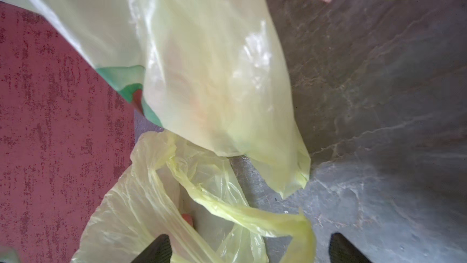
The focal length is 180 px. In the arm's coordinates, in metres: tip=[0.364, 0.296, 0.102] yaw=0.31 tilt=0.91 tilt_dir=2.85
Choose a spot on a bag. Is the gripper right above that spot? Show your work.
Bag: pixel (181, 41)
Where the gripper would land: (324, 206)
Offset right in the picture ~ 0.006 m, after correcting for the viewing angle (in raw pixels, the point is left of the landing spot)
Offset up in the picture ~ 0.083 m
Picture right, in the arm's axes = (cos(yaw), sin(yaw)) = (cos(0.31), sin(0.31)) = (0.952, 0.305)
Picture up, in the arm's axes = (-sin(yaw), cos(yaw)) = (-0.305, 0.952)
Move = offset right * picture right + offset up * picture up = 0.006 * (0.952, 0.305) + 0.083 * (-0.305, 0.952) = (-0.020, 0.081) m
Target = tip + move = (0.364, 0.296) + (-0.020, 0.081) = (0.344, 0.377) m
Distance to move = sqrt((-0.020)**2 + 0.081**2) = 0.083 m
Lined up (within 0.02 m)? 0.083 >= 0.02, so no
